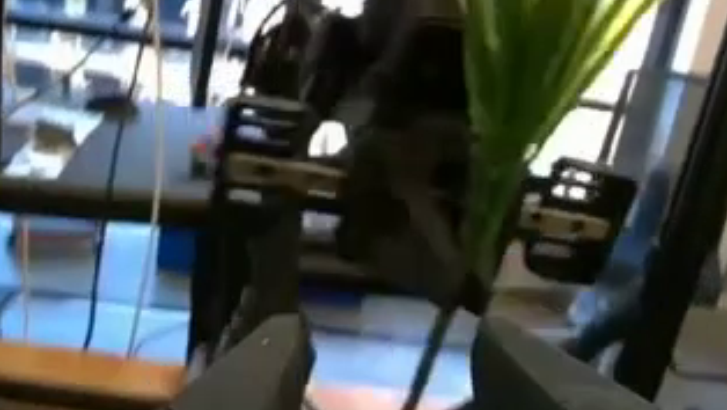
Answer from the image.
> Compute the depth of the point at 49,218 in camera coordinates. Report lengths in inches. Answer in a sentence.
From the lens, the point at 49,218 is about 39.5 inches away.
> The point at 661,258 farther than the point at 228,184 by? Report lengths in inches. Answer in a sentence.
The difference in camera distance, the point at 661,258 minus the point at 228,184, is 15.4 inches.
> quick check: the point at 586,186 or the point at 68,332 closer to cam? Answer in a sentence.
Looking at the point at 586,186 and the point at 68,332, what sits nearer the lens is the point at 586,186.
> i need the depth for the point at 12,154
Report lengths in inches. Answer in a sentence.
The camera is separated from the point at 12,154 by 41.6 inches.
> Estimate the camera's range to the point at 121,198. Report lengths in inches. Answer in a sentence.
Measured from the camera, the point at 121,198 is 39.5 inches away.
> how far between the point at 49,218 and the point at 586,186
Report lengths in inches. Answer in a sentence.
Measured point to point, the point at 49,218 and the point at 586,186 are 33.7 inches apart.
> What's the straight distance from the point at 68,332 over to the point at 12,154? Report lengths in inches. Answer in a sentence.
The segment joining the point at 68,332 and the point at 12,154 has a length of 61.6 inches.
